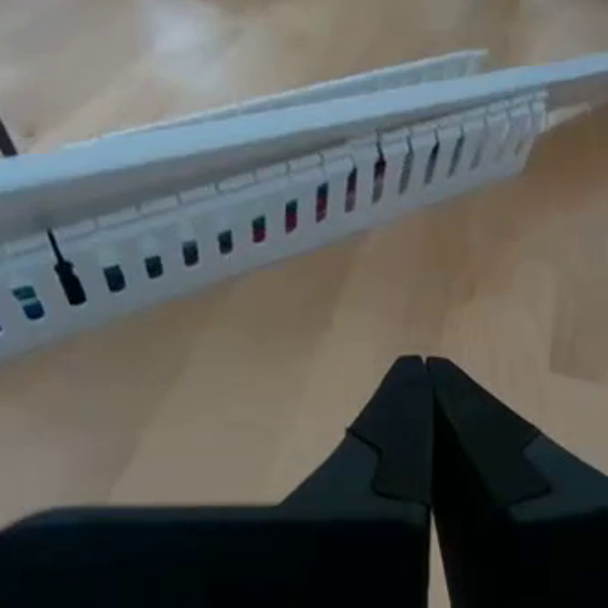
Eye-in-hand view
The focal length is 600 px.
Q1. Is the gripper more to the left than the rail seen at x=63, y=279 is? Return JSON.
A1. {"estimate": false}

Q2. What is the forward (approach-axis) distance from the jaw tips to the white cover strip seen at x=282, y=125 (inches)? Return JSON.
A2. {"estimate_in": 4.4}

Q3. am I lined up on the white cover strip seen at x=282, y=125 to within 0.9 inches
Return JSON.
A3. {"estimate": false}

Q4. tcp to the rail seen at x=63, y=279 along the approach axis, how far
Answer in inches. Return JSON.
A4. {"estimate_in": 4.0}

